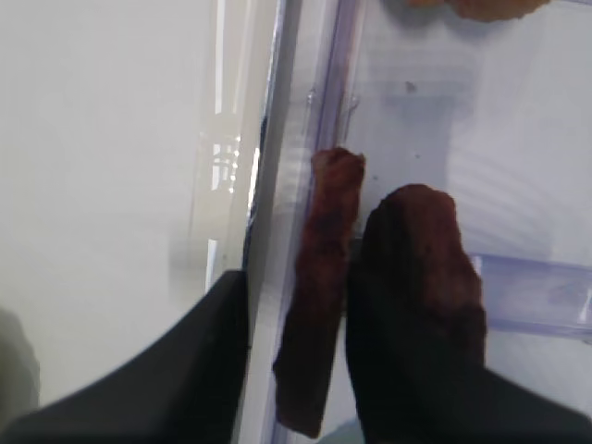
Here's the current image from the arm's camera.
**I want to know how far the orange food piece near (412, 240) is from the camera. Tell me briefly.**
4.9 inches or so.

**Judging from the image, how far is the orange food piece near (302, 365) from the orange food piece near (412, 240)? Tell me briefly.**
My estimate is 1.8 inches.

